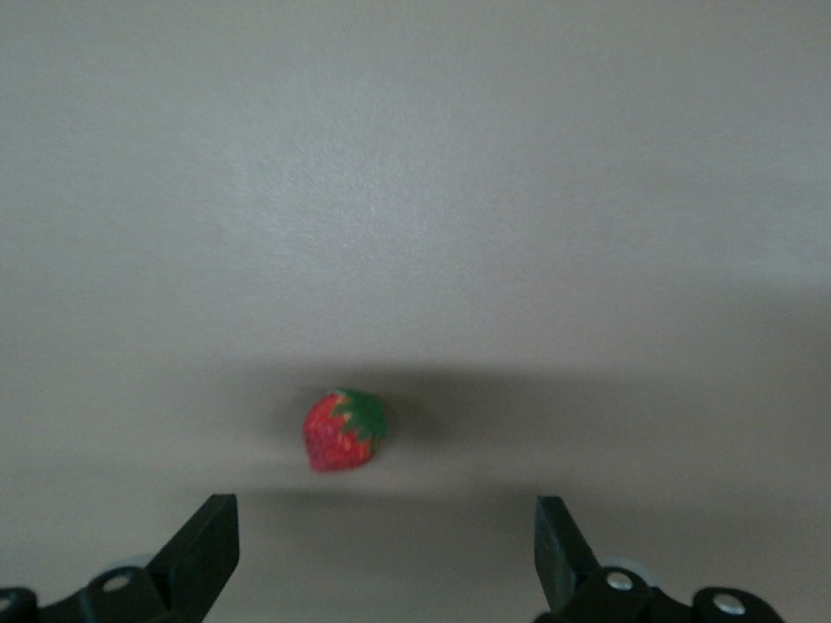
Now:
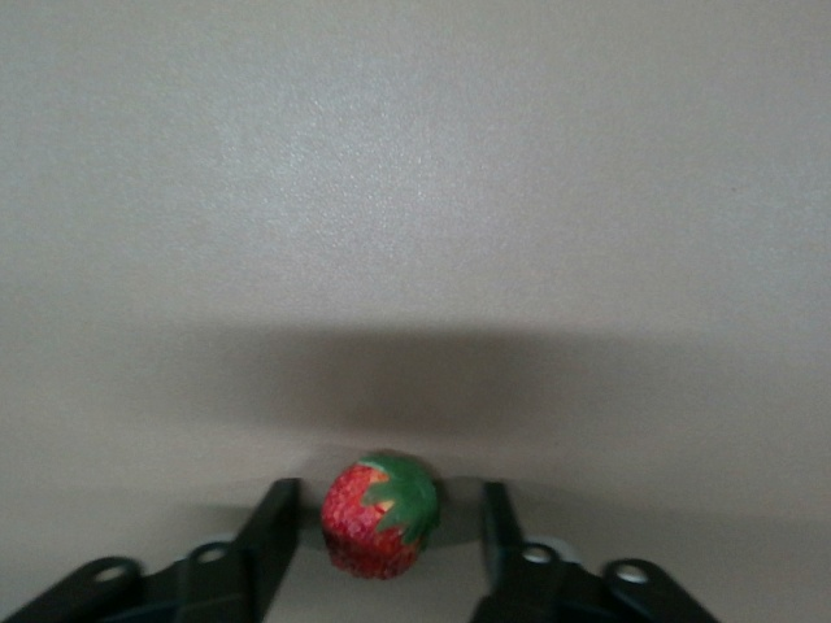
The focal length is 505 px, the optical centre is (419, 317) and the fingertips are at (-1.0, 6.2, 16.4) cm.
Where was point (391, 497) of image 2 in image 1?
[350, 412]
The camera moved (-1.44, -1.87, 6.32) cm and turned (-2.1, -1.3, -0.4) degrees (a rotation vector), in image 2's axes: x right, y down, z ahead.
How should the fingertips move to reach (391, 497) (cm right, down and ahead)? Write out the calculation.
Match in image 1: (350, 412)
Lens distortion: small
Without the rotation = (350, 412) rotated by (2.1, 1.3, 0.4) degrees = (361, 392)
Disparity in y = 392 - 497 = -105 px
Pixels from centre = 392 - 317 = 75 px
Depth = (focal length * move down - pixels from centre * move ahead) / disparity = (505 * (-1.87) - 75 * 6.32) / (-105) = (-944.35 - 474) / (-105) = -1418.35 / (-105) = 13.5 cm
Right of the camera = (x - centre x) * depth / focal length = (391 - 419) * 13.5 / 505 = -0.7 cm
Down from the camera = (y - centre y) * depth / focal length = (497 - 317) * 13.5 / 505 = 4.8 cm
From the fingertips = (right, down, depth) - fingertips = (-0.7, 4.8, 13.5) - (-1.0, 6.2, 16.4) = (0.3, -1.4, -2.9) cm
Between the fingers? maybe
